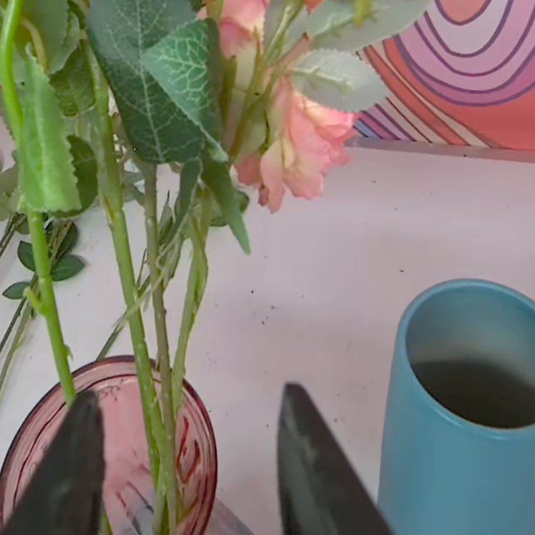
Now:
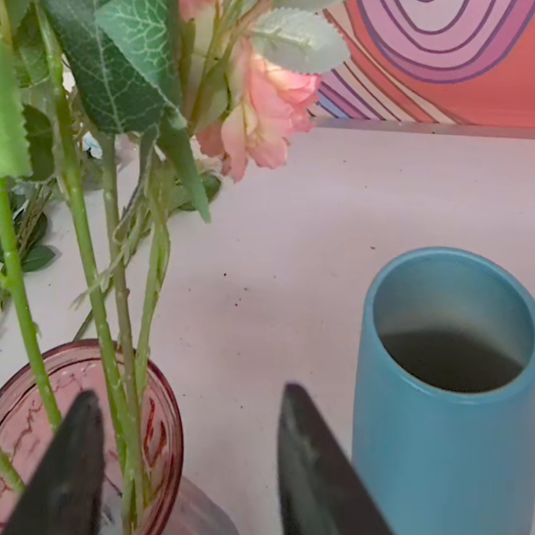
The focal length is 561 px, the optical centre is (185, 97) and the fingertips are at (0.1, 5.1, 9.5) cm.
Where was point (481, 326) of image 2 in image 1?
[514, 360]
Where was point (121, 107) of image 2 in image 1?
[163, 139]
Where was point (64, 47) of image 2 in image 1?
[110, 81]
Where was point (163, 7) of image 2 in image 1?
[204, 49]
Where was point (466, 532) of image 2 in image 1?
out of view
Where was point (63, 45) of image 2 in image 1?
[109, 80]
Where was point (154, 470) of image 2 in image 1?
[187, 487]
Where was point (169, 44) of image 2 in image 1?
[210, 84]
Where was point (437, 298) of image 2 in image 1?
[471, 330]
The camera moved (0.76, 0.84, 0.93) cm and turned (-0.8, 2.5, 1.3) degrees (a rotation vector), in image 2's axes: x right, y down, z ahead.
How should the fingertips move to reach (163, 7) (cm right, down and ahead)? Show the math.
Match in image 1: (204, 49)
Lens distortion: small
Corrected for the turn = (204, 49) rotated by (0.8, -2.5, -1.3) degrees = (178, 41)
Disparity in y = 41 - 7 = 34 px
Pixels from centre = 41 - 97 = -56 px
Depth = (focal length × move down - pixels from centre × move ahead) / disparity = (561 × 0.84 - (-56) × 0.93) / 34 = (471.24 - (-52.08)) / 34 = 523.32 / 34 = 15.4 cm
Right of the camera ≈ -0.6 cm
Down from the camera ≈ -2.3 cm
Offset = (right, down, depth) - fingertips = (-0.6, -2.3, 15.4) - (0.1, 5.1, 9.5) = (-0.7, -7.4, 5.9) cm
Between the fingers? no
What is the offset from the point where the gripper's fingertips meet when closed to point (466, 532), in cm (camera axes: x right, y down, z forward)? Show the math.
Match in image 1: out of view, so can't triangulate
Estimated depth ≈ 26.4 cm
Right of the camera ≈ 13.3 cm
Down from the camera ≈ 19.1 cm
Offset = (right, down, depth) - fingertips = (13.3, 19.1, 26.4) - (0.1, 5.1, 9.5) = (13.2, 14.0, 16.9) cm
Between the fingers? no
